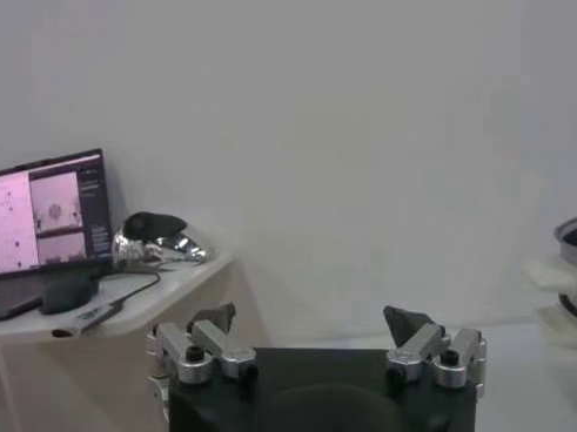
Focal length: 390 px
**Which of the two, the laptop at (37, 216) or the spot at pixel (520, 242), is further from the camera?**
the laptop at (37, 216)

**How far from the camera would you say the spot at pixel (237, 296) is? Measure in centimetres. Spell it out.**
eighty-one centimetres

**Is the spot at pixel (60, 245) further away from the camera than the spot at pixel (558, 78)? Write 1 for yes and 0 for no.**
1

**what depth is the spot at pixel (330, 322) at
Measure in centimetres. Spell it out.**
seventy-seven centimetres

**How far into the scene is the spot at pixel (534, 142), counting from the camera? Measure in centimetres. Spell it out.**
sixty-five centimetres

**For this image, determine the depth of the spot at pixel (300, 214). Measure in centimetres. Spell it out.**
seventy-six centimetres

